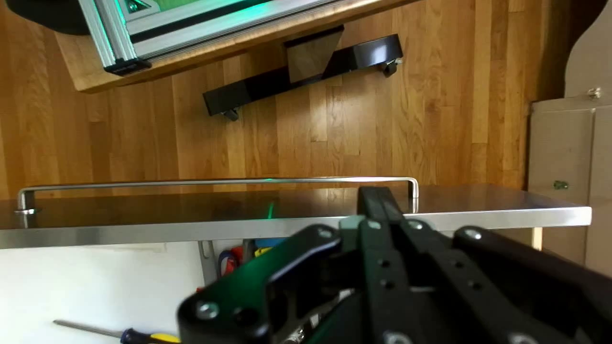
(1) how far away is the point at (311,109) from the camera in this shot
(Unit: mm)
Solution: 1197 mm
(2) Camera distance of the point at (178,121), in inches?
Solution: 46.5 in
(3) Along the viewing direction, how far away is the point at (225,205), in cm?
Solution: 44.2 cm
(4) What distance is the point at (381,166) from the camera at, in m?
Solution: 1.228 m
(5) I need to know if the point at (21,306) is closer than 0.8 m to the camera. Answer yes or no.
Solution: yes
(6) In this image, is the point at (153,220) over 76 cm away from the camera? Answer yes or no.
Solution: no
